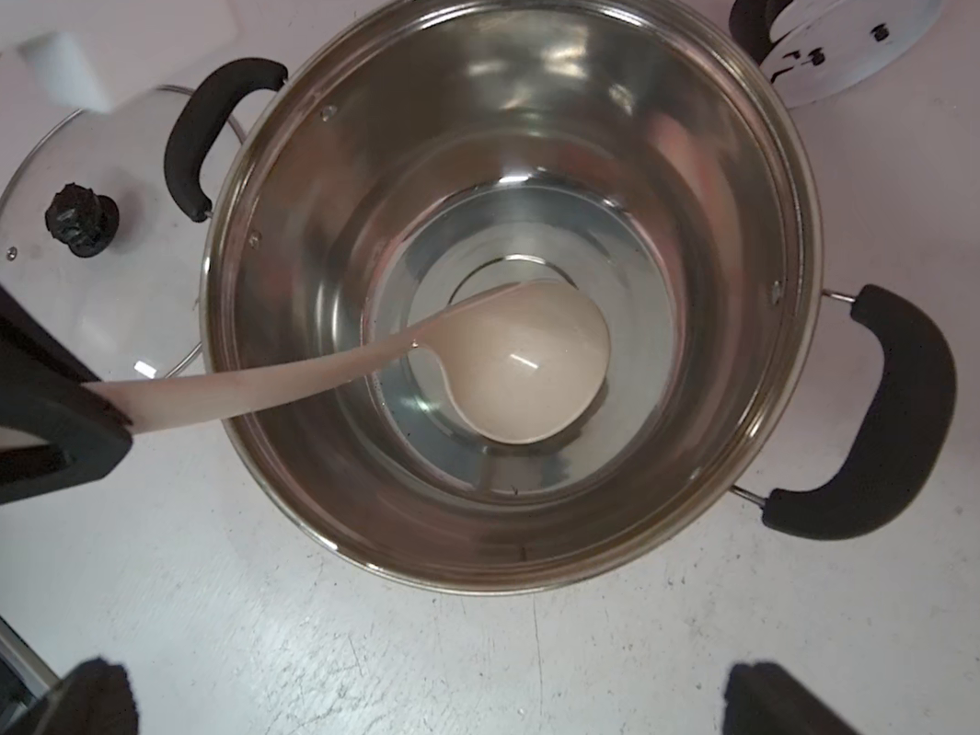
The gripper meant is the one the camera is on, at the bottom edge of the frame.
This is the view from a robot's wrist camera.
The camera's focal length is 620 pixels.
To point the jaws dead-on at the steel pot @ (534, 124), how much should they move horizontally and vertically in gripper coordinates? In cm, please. 5.0 centimeters to the right, then 3.7 centimeters up
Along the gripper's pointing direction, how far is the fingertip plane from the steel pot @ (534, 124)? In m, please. 0.302 meters
